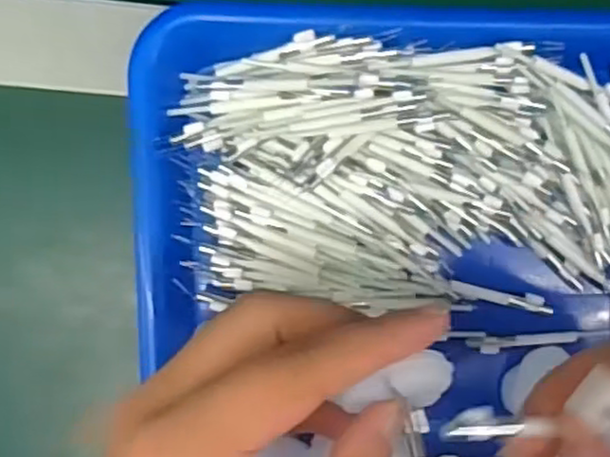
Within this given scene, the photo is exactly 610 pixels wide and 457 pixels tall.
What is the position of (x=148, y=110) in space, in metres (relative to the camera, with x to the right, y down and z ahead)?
(-0.062, -0.046, 0.294)

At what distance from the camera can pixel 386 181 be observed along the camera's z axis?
289 millimetres

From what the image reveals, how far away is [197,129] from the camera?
0.966ft

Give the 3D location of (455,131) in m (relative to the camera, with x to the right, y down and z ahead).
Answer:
(0.065, -0.041, 0.294)

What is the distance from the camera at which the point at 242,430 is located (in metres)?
0.188

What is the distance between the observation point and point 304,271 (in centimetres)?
29.7

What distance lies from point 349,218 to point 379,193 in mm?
17

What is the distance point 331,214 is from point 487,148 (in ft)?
0.236

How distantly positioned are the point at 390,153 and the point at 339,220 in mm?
36

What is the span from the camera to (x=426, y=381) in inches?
8.41

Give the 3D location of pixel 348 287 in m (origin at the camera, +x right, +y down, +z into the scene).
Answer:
(0.020, 0.027, 0.298)

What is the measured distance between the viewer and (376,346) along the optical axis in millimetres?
203

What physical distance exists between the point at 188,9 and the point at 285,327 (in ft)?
0.502

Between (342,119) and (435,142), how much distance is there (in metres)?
0.040

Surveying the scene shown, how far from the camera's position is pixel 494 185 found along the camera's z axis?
0.296m

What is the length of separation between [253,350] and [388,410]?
0.047 m

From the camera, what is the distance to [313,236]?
291 millimetres

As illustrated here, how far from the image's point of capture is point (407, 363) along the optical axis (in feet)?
0.688
